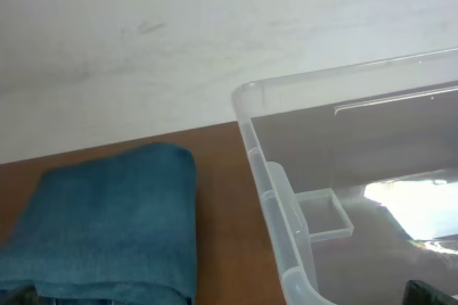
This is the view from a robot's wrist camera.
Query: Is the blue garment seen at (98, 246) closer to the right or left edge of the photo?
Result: left
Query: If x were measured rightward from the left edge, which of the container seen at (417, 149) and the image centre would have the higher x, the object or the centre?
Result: the object
